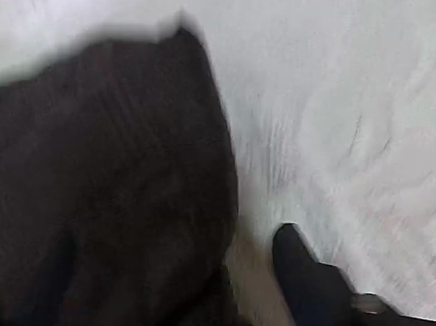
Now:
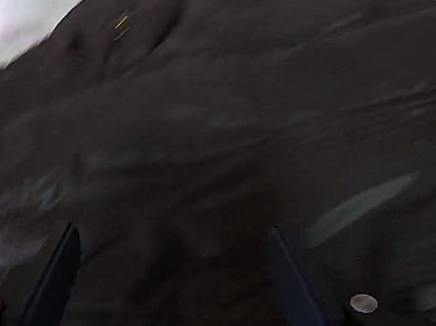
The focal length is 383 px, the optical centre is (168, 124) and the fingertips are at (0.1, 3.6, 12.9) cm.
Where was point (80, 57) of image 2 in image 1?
out of view
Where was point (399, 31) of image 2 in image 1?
[69, 120]
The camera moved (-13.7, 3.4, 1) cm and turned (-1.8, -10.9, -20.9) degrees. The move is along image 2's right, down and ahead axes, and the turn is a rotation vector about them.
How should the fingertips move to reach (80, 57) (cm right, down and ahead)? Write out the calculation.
Match in image 1: out of view, so can't triangulate
Depth: about 31.3 cm
Right of the camera: about -7.5 cm
Down from the camera: about -5.6 cm
Offset = (right, down, depth) - fingertips = (-7.5, -5.6, 31.3) - (0.1, 3.6, 12.9) = (-7.6, -9.2, 18.4) cm
Between the fingers? no
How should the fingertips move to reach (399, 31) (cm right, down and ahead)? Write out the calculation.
Match in image 1: (69, 120)
Lens distortion: too large to triangulate
Depth: about 18.1 cm
Right of the camera: about 12.9 cm
Down from the camera: about -5.2 cm
Offset = (right, down, depth) - fingertips = (12.9, -5.2, 18.1) - (0.1, 3.6, 12.9) = (12.8, -8.8, 5.2) cm
Between the fingers? no
